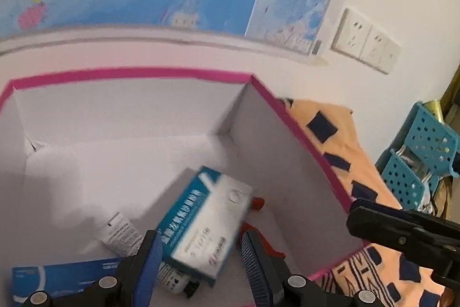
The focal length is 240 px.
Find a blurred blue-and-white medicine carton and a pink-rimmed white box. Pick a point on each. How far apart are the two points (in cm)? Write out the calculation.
Blurred blue-and-white medicine carton: at (206, 232), depth ≈ 20.8 cm
Pink-rimmed white box: at (127, 73), depth ≈ 23.3 cm
Difference in the image plane ≈ 17.9 cm
Depth difference = 23.3 - 20.8 = 2.5 cm
Distance = √(difference in the image plane² + depth difference²) = √(17.9² + 2.5²) = 18.1 cm
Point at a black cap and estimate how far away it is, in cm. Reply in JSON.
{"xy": [191, 289], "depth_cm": 19.4}
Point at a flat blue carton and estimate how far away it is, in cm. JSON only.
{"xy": [60, 277], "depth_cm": 15.4}
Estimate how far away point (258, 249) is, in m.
0.099
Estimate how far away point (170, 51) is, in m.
0.279
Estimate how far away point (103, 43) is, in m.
0.240
